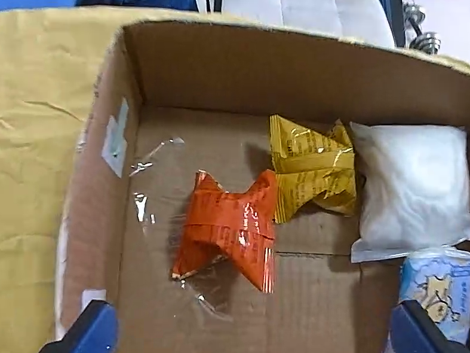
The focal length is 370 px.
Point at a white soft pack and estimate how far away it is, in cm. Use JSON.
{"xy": [412, 184], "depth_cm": 26.0}
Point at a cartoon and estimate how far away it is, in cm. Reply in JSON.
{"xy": [439, 285], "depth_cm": 24.7}
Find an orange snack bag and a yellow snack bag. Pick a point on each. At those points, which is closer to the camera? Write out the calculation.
Orange snack bag: pixel (228, 233), depth ≈ 23.5 cm
Yellow snack bag: pixel (312, 165), depth ≈ 26.9 cm
Compare the depths: 23.5 < 26.9
Answer: orange snack bag
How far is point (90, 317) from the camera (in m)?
0.101
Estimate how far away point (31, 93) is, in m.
0.301
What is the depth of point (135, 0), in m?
0.638
